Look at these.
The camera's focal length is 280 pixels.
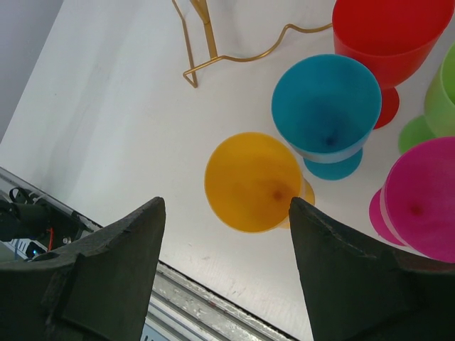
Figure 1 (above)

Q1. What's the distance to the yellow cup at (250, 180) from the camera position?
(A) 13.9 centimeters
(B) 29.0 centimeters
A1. B

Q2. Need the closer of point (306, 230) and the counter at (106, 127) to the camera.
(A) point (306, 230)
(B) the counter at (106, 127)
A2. A

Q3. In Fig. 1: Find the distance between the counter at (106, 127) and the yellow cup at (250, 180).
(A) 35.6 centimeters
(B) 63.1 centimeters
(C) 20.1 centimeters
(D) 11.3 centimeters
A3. A

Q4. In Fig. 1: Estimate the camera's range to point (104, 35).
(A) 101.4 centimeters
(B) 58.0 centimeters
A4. B

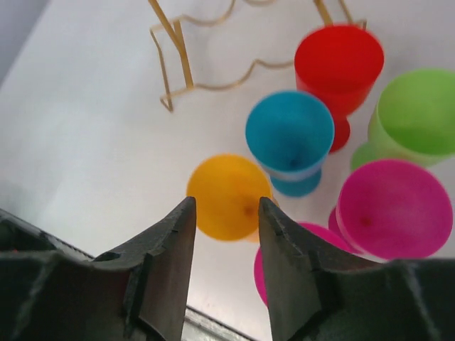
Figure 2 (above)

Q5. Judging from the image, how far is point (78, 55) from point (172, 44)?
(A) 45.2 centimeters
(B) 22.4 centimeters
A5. B

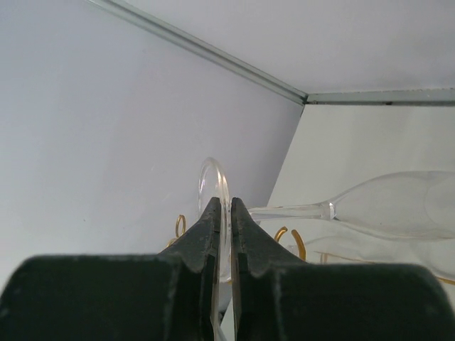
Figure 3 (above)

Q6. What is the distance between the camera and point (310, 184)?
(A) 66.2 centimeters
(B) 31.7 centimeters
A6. A

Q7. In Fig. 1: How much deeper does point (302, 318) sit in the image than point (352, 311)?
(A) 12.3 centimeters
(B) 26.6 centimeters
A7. B

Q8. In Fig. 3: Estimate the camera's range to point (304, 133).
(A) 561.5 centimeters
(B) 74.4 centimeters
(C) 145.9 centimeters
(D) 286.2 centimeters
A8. B

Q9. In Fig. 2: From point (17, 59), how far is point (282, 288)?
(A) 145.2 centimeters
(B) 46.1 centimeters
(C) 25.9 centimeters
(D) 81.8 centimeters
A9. D

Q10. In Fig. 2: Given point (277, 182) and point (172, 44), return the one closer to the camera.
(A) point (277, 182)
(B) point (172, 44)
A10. A

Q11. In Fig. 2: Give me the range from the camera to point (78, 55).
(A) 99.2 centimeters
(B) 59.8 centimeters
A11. B

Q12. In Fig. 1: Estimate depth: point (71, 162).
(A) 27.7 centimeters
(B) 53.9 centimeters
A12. B

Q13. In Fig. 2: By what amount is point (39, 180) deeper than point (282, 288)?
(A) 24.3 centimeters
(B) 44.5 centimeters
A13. B

